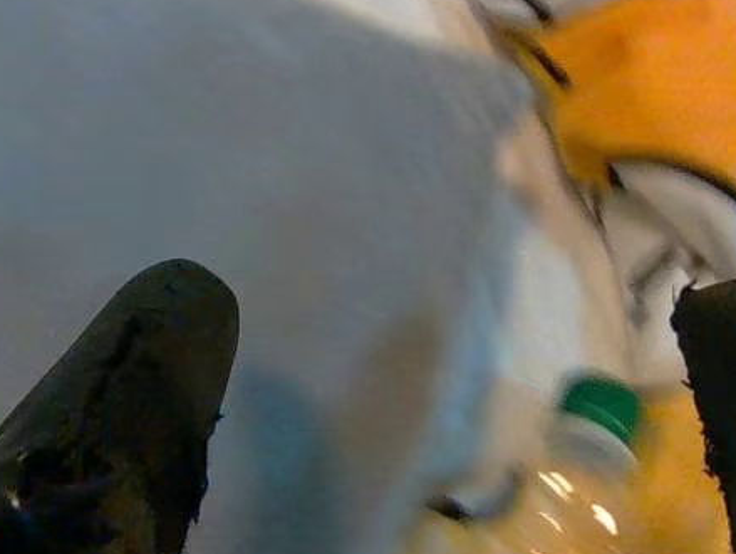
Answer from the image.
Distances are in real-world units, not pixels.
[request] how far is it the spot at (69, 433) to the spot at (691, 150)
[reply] In the real scene, the spot at (69, 433) and the spot at (691, 150) are separated by 250 millimeters, point to point.
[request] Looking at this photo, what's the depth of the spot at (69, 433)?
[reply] The depth of the spot at (69, 433) is 65 millimeters.
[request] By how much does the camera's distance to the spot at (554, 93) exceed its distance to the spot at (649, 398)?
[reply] The camera's distance to the spot at (554, 93) is greater than its distance to the spot at (649, 398) by 52 millimeters.
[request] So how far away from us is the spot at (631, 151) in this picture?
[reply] The spot at (631, 151) appears at a camera distance of 266 millimeters.
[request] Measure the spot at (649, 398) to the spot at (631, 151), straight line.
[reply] Straight-line distance, the spot at (649, 398) to the spot at (631, 151): 96 millimeters.
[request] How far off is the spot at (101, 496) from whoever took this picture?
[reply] The camera is separated from the spot at (101, 496) by 66 millimeters.
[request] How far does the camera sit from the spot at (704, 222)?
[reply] Relative to the camera, the spot at (704, 222) sits at a depth of 250 millimeters.
